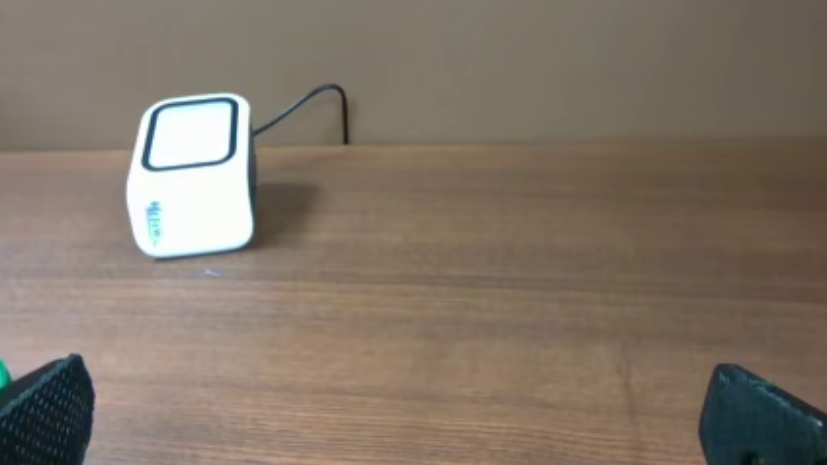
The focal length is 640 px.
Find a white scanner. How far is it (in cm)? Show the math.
Pixel: (192, 170)
Edge pixels: (130, 175), (253, 175)
Size in the image = 253 - 130 = 123 px
Physical size ~ 9.1 cm
Depth = focal length * physical size / size in the image = 640 * 9.1 / 123 = 47.3 cm
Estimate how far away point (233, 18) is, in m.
0.60
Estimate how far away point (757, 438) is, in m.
0.08
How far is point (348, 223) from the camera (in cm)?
50.5
